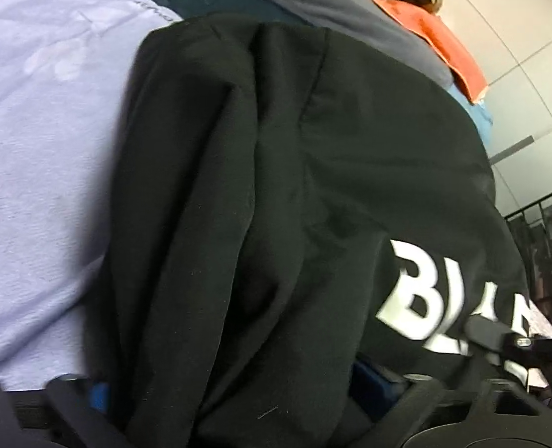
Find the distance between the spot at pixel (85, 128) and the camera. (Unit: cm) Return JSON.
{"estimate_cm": 18.8}
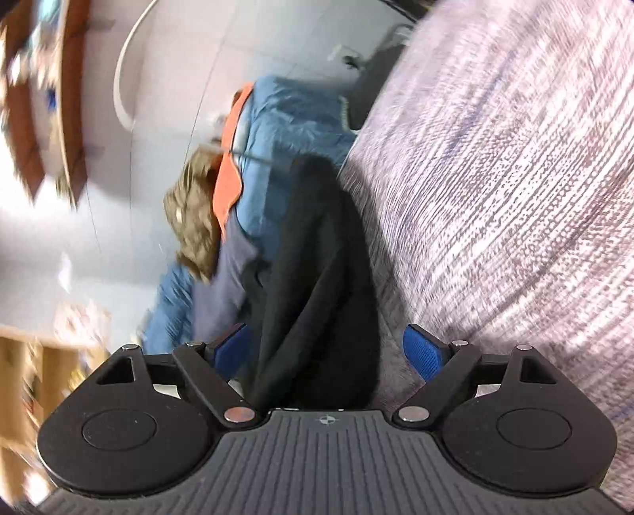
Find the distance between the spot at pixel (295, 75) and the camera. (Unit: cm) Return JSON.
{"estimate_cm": 105.2}
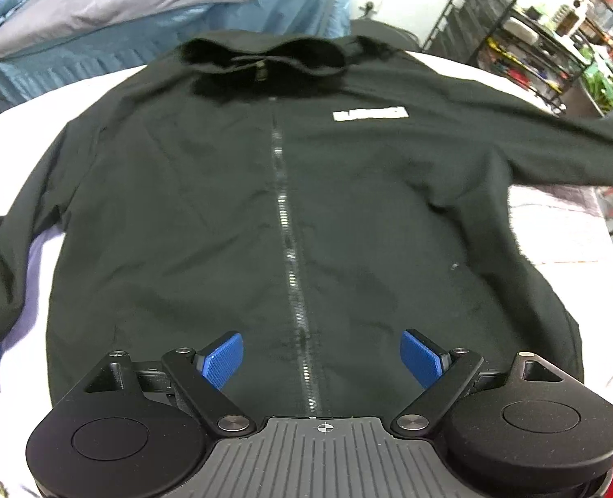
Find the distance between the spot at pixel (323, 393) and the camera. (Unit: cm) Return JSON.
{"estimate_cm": 24.9}
